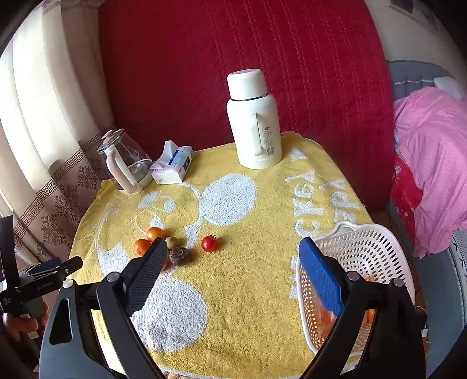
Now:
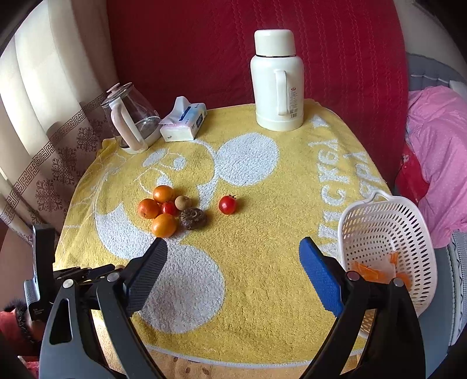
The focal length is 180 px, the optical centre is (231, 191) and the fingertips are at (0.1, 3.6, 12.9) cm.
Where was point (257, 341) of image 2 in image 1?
[235, 359]
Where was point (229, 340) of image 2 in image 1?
[211, 358]
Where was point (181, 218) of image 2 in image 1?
[169, 256]
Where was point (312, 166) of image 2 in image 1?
[287, 202]
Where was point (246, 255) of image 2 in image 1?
[225, 287]
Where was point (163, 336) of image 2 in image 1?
[156, 354]
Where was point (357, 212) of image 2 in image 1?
[330, 242]
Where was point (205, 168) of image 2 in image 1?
[191, 211]
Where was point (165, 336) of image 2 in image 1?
[158, 354]
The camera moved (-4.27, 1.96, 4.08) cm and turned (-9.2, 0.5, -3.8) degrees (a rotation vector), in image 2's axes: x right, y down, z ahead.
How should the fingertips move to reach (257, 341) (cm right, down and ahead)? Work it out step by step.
Same point in image 1: (235, 359)
Lens distortion: too large to triangulate
Depth by eye ~ 16.3 cm
Right of the camera ~ 3.2 cm
Down from the camera ~ 18.6 cm
Offset = (right, down, depth) - fingertips = (3.2, 18.6, 16.3) - (0.1, 3.6, 12.9) = (3.1, 15.0, 3.4) cm
Between the fingers? no
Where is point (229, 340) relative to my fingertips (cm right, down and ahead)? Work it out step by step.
Same point in image 1: (211, 358)
Lens distortion: too large to triangulate
Depth by eye ~ 16.9 cm
Right of the camera ~ -0.2 cm
Down from the camera ~ 18.9 cm
Offset = (right, down, depth) - fingertips = (-0.2, 18.9, 16.9) - (0.1, 3.6, 12.9) = (-0.3, 15.3, 4.0) cm
Between the fingers? no
